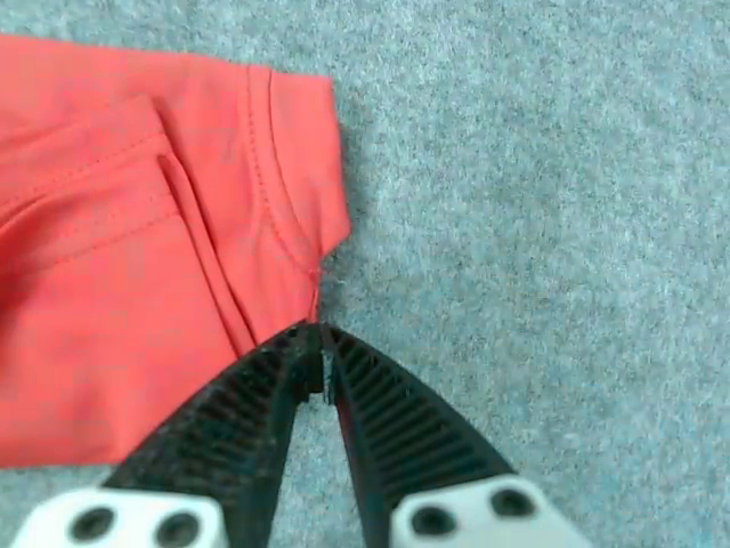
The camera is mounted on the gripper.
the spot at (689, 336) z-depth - 23 cm
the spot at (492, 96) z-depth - 21 cm
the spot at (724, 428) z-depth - 23 cm
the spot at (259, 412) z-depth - 10 cm
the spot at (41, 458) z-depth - 15 cm
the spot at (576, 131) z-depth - 22 cm
